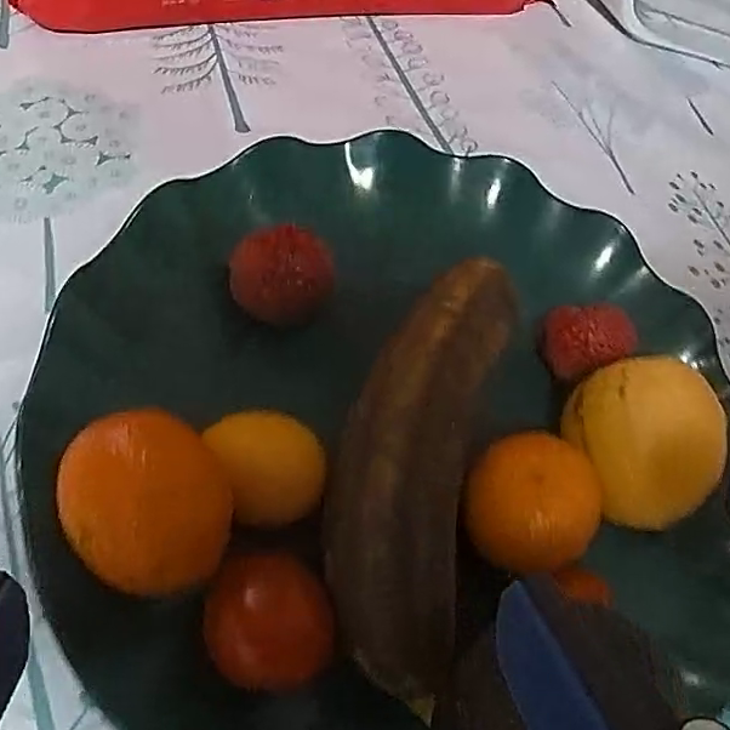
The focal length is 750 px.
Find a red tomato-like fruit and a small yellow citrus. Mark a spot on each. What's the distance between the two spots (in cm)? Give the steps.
Red tomato-like fruit: pixel (268, 622), depth ≈ 17.4 cm
Small yellow citrus: pixel (266, 468), depth ≈ 19.2 cm
Offset across the image ≈ 3.6 cm
Depth offset = 19.2 - 17.4 = 1.8 cm
Total distance = √(offset across the image² + depth offset²) = √(3.6² + 1.8²) = 4.0 cm
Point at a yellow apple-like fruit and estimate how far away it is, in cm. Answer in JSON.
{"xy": [645, 438], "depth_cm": 19.0}
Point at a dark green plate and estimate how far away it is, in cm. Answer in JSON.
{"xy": [378, 187], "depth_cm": 26.1}
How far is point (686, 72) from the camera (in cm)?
37.3
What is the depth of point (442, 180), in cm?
26.3
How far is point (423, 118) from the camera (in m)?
0.312
